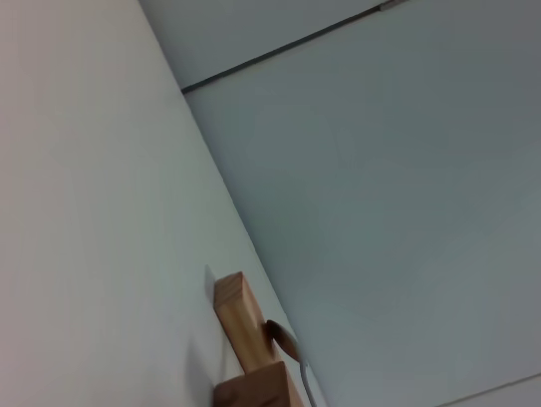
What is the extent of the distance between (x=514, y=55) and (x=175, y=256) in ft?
1.145

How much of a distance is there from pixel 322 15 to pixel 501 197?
21.9 centimetres

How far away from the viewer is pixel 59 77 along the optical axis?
0.656ft

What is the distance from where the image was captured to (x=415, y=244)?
21.36 inches

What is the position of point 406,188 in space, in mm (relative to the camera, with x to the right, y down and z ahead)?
(115, -13, 520)

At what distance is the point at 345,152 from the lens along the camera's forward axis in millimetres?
503

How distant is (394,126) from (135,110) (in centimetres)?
26.6

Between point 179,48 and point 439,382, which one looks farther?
point 439,382

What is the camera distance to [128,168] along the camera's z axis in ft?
0.773

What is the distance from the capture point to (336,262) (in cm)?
54.6

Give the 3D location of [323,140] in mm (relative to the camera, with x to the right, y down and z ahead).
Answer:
(43, -52, 498)

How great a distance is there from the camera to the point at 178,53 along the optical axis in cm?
46.0

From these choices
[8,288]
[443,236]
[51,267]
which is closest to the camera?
[8,288]

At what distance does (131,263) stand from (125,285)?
14 mm

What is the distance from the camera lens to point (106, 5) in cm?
31.9

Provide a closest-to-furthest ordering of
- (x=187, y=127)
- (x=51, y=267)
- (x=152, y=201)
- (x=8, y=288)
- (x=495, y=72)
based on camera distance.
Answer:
(x=8, y=288) → (x=51, y=267) → (x=152, y=201) → (x=187, y=127) → (x=495, y=72)

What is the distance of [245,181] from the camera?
50.8cm

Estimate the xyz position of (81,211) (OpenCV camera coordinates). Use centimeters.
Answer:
(-5.4, 0.2, 17.1)

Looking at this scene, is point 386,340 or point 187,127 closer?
point 187,127

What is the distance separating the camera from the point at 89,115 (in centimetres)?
21.4

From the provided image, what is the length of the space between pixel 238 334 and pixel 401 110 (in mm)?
277

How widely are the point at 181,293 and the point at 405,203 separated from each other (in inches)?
12.90

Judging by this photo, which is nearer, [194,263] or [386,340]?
[194,263]
